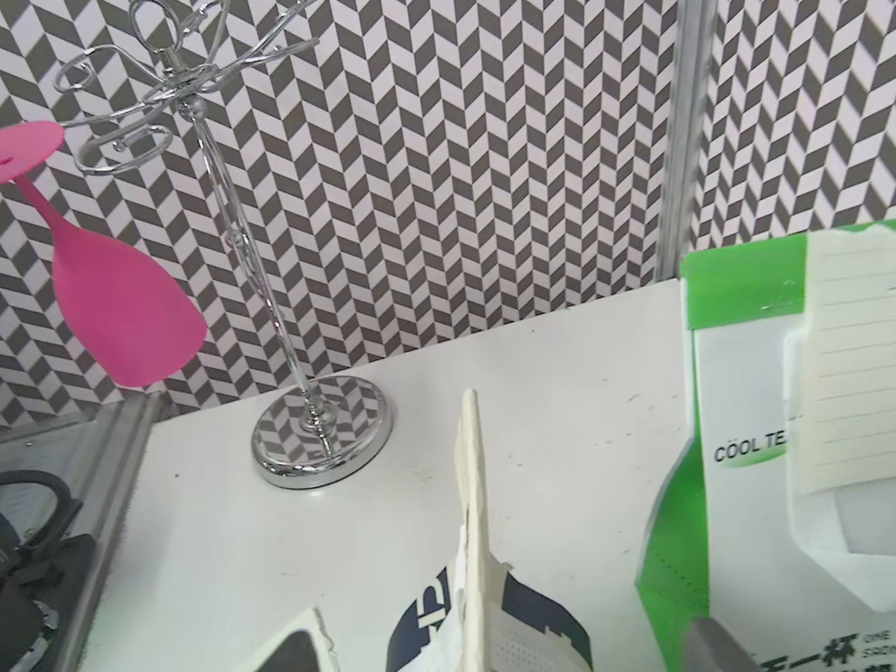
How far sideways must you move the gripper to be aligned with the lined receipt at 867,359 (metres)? Maybe 0.169 metres to the right.
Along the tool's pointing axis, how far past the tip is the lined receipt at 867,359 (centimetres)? Approx. 13.8 centimetres.
